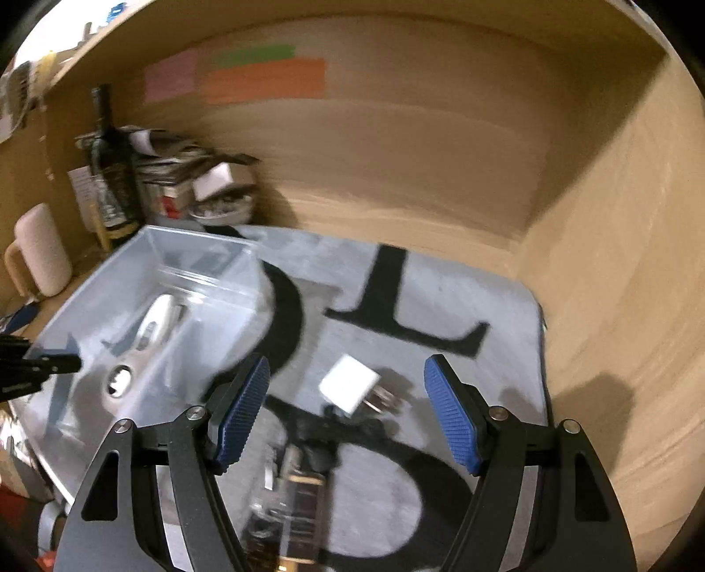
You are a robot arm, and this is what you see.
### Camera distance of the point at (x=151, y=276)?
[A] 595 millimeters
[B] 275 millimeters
[B] 275 millimeters

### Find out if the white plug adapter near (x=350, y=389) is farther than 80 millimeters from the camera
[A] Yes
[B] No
[A] Yes

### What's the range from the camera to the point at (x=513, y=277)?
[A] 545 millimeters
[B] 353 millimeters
[B] 353 millimeters

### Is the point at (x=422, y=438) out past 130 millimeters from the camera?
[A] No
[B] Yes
[B] Yes

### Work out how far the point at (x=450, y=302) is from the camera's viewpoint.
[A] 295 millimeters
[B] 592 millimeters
[A] 295 millimeters

